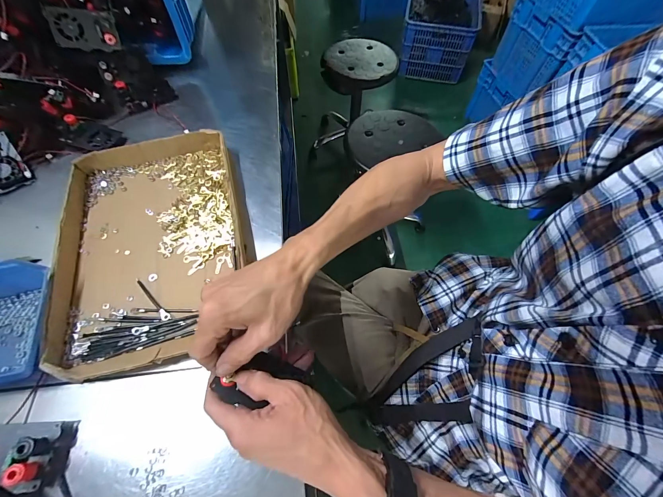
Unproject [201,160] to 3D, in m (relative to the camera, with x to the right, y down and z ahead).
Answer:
(-0.212, -0.145, 0.464)

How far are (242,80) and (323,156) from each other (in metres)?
0.946

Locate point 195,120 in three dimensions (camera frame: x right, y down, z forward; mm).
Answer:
(-249, -236, 522)

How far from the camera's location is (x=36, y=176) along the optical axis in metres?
0.456

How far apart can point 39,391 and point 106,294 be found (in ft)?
0.374

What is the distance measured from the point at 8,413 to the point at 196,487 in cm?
21.7

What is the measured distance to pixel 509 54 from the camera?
4.138 ft

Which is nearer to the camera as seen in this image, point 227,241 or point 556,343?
point 556,343

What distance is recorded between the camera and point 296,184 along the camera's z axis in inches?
56.83

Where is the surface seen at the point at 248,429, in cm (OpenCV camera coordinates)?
(-6.8, 14.9, 23.3)

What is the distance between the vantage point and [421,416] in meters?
0.402

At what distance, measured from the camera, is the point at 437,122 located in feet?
5.501

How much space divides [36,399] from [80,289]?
0.405 ft

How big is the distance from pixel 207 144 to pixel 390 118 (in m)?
0.694

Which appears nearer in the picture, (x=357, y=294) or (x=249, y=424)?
(x=249, y=424)

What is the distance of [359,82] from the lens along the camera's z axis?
113.1cm

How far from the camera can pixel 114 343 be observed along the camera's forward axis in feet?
1.063

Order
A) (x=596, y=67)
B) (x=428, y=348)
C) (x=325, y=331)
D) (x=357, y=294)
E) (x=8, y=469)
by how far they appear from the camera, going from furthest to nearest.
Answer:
(x=357, y=294) > (x=325, y=331) > (x=428, y=348) > (x=8, y=469) > (x=596, y=67)

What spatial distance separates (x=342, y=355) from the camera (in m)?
0.490

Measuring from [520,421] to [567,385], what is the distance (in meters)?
0.055

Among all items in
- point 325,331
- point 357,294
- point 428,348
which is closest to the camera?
point 428,348

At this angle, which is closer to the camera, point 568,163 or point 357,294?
point 568,163

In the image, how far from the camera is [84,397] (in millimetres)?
304
